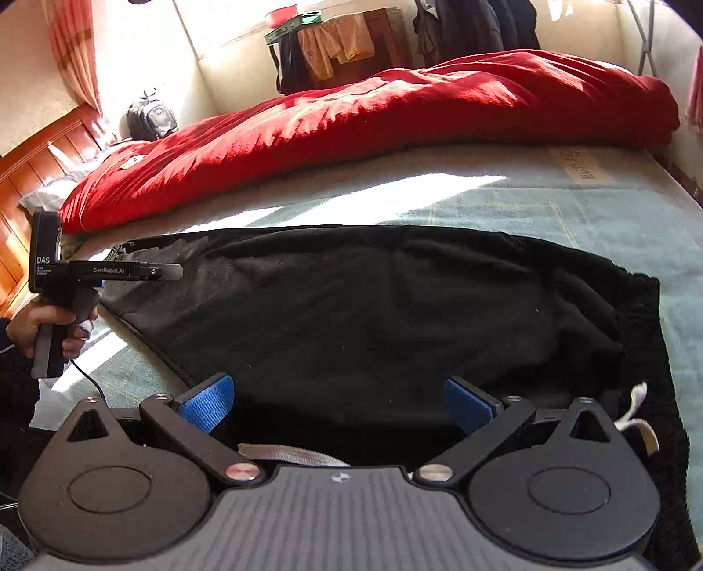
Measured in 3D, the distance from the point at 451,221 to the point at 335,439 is 27.0 centimeters.
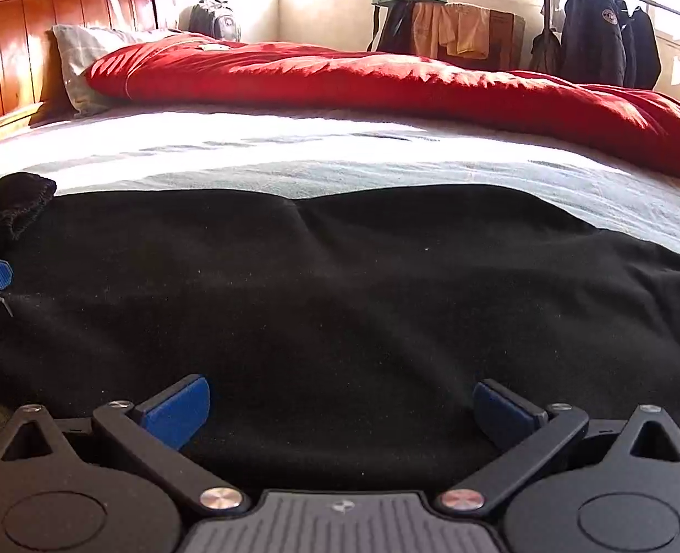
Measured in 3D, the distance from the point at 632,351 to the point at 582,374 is 4.2 centimeters.
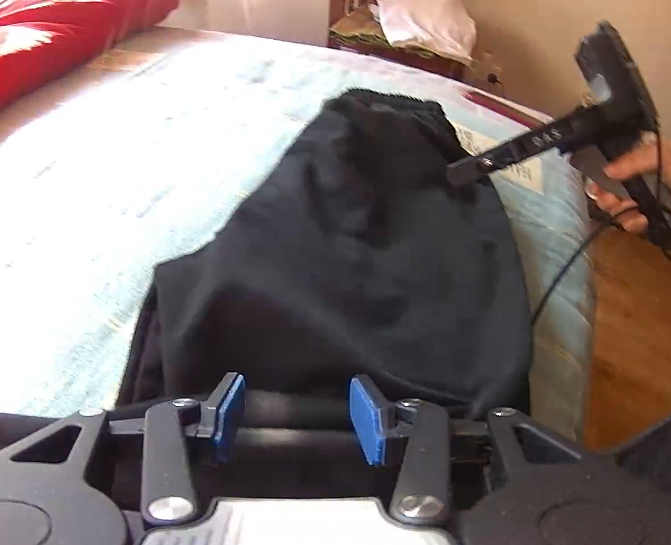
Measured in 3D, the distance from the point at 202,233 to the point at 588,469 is 31.2 centimeters.
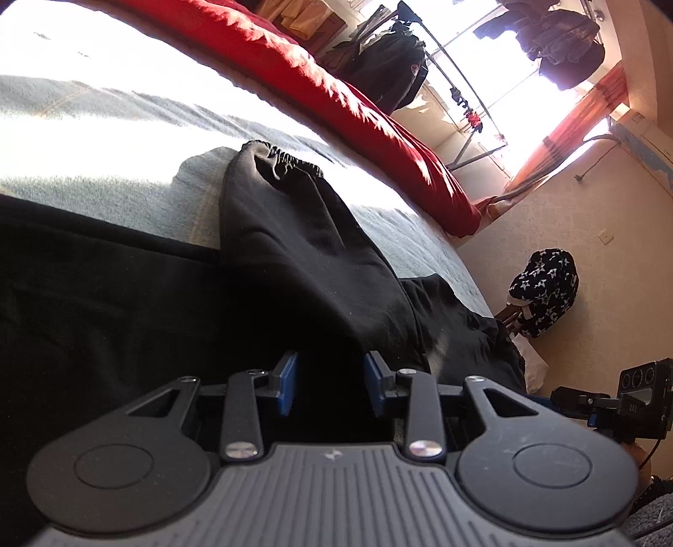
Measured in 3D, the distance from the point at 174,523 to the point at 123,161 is 22.1 centimeters.
